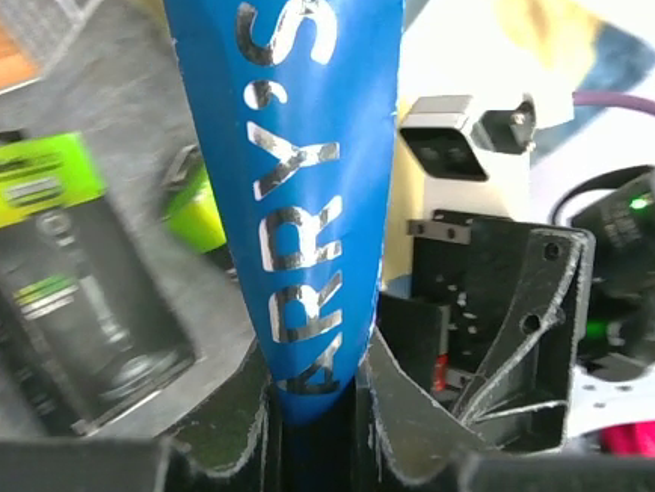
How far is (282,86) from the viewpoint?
7.5 centimetres

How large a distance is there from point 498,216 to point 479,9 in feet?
1.30

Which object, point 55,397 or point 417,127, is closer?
point 417,127

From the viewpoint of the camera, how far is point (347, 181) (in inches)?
3.34

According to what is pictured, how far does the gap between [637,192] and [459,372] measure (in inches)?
5.24

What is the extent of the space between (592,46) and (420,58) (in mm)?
231

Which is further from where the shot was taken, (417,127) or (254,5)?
(417,127)

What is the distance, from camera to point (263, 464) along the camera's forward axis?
6.4cm

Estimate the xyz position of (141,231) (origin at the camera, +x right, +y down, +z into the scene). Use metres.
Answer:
(-0.152, -0.012, 0.484)

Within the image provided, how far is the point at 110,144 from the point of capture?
49.5 centimetres

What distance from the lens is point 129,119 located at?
521 millimetres

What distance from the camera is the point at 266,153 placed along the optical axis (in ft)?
0.26

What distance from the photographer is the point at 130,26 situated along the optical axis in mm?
566

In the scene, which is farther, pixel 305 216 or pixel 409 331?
pixel 409 331

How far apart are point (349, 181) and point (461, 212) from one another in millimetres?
243

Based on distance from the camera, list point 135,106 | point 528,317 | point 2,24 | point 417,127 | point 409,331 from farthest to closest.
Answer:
point 135,106 → point 2,24 → point 409,331 → point 417,127 → point 528,317

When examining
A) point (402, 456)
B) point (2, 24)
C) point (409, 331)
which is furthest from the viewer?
point (2, 24)

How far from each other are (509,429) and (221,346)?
28.9 cm

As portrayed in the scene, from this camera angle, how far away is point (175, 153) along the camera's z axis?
0.55 m

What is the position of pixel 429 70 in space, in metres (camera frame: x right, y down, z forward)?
(0.102, -0.177, 0.597)

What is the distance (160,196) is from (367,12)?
0.46 m

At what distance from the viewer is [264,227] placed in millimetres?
85

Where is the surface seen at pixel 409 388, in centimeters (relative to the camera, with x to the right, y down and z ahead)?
(1.3, 2.3, 9.6)
